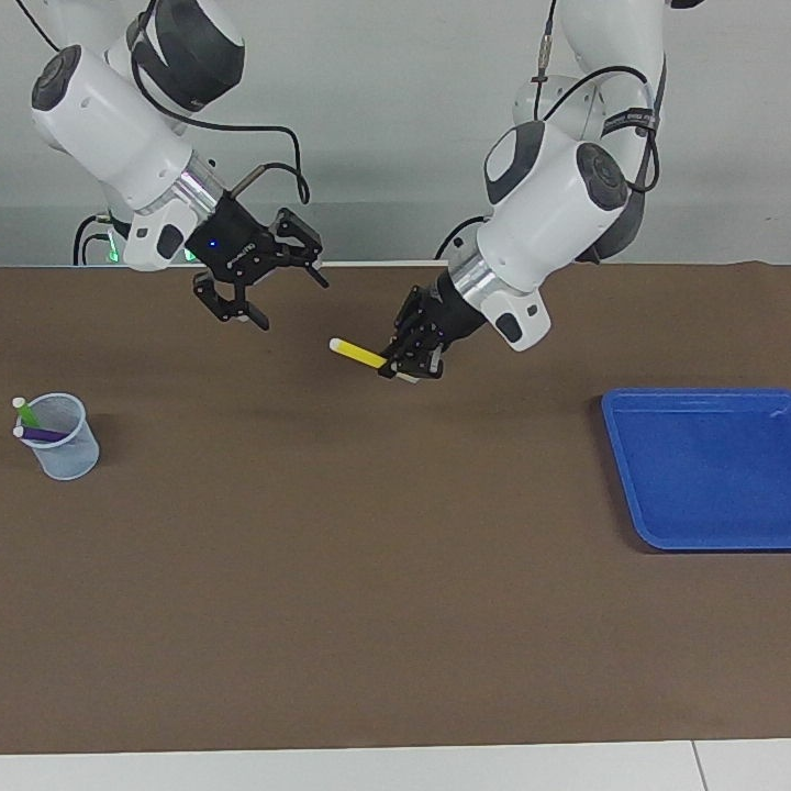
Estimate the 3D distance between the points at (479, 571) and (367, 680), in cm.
20.7
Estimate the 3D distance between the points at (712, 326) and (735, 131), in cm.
91.2
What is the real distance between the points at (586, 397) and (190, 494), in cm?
63.0
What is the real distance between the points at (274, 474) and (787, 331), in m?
0.92
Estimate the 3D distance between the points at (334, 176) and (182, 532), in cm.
121.3
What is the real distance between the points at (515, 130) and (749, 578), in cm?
67.3
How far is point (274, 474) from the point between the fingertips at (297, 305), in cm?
28.9
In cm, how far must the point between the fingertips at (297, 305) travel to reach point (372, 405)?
29.9
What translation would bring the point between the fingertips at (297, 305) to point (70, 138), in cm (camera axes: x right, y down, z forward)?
-18.4, -12.1, -21.3
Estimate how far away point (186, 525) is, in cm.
94.3
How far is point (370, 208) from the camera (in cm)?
193.3
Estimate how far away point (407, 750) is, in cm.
78.1
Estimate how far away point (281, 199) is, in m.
1.91
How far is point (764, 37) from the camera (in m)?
1.58
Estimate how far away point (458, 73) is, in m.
1.61
